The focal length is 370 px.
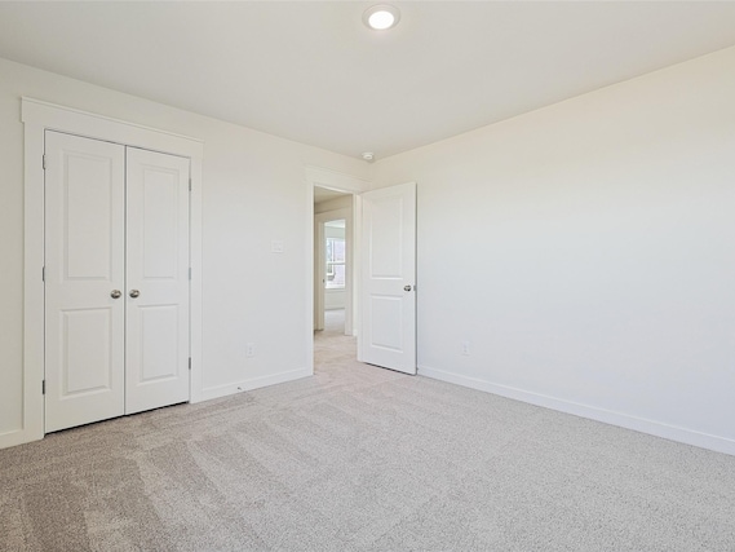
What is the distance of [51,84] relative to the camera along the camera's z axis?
2347mm

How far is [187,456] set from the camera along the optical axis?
2131 mm

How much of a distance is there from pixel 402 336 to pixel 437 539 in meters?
2.55

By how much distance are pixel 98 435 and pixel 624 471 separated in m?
3.23

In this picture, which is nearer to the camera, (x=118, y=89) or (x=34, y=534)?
(x=34, y=534)

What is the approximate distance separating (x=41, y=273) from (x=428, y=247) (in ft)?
10.5

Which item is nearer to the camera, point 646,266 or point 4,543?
point 4,543

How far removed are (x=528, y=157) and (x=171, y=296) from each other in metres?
3.18

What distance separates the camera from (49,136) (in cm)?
233

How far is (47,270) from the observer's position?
2327 mm

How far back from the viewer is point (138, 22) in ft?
6.23

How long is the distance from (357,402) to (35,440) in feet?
7.25

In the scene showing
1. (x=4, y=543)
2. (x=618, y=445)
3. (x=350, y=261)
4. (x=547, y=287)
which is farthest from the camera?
(x=350, y=261)

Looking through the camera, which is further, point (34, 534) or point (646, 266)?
point (646, 266)

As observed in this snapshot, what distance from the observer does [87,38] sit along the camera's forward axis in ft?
6.61

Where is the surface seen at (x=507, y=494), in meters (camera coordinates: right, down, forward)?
(0.69, 1.08, 1.85)

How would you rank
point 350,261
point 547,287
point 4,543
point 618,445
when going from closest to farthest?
point 4,543
point 618,445
point 547,287
point 350,261

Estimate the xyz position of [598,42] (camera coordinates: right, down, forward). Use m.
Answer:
(1.33, -1.35, 2.18)

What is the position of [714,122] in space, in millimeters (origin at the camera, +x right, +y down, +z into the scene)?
(2129, -945, 2358)

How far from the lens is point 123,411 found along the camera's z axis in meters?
2.67

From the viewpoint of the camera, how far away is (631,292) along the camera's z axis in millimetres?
2659

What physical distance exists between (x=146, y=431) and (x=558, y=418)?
2.99m

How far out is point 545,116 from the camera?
3.06m
